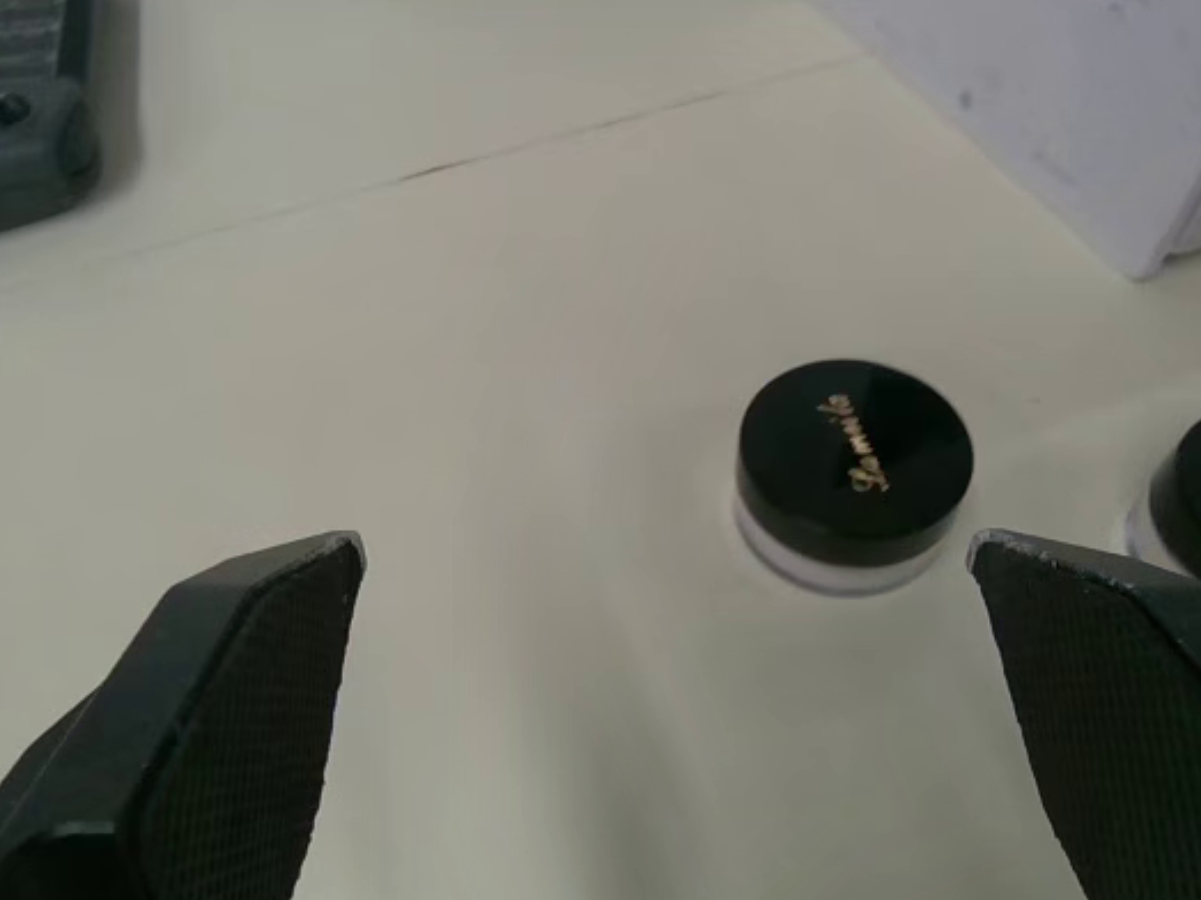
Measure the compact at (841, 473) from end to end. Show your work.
Real span ≈ 5.1 cm
Edges: (742, 427), (950, 524)
Span in the image = √((950 − 742)² + (524 − 427)²) = 230 px
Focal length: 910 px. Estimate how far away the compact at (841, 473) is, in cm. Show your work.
Depth = focal length × real span / span in the image = 910 × 5.1 / 230 = 20.2 cm
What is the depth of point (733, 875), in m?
0.18
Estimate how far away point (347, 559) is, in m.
0.10
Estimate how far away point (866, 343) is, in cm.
26.6
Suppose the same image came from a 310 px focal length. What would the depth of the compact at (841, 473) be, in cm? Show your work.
Depth = focal length × real span / span in the image = 310 × 5.1 / 230 = 6.9 cm
